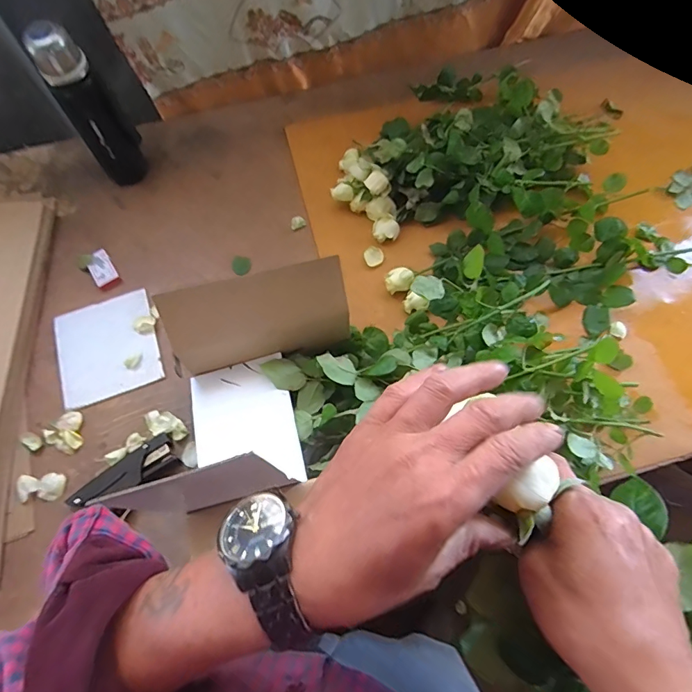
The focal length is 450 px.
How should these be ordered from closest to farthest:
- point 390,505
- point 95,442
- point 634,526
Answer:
1. point 390,505
2. point 634,526
3. point 95,442

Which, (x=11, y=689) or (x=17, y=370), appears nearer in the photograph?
(x=11, y=689)

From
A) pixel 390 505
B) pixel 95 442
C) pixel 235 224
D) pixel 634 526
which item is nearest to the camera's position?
pixel 390 505

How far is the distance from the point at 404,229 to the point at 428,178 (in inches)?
3.62

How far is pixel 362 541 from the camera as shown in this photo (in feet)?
0.676

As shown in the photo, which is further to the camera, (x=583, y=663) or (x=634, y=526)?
(x=634, y=526)

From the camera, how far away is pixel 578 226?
0.747m

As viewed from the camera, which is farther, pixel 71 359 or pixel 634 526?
pixel 71 359

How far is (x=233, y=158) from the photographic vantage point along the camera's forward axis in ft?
2.820

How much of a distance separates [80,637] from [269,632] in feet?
0.298

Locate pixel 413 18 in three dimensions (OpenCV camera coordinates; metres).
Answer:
(0.132, -0.646, 0.880)

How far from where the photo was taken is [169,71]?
0.855 m

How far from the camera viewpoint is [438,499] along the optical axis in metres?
0.203

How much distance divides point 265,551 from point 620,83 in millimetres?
1164

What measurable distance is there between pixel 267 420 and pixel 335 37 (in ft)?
2.563

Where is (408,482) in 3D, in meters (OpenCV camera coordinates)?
(0.029, 0.064, 0.210)

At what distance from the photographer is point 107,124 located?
755 mm

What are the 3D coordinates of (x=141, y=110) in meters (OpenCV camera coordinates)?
(-0.418, -0.481, 0.911)

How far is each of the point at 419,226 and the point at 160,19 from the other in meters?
0.579

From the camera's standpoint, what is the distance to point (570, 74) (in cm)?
93.7

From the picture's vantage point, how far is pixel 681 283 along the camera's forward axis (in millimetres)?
734

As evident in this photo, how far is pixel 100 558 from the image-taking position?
24.7cm

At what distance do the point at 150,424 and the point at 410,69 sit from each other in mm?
884
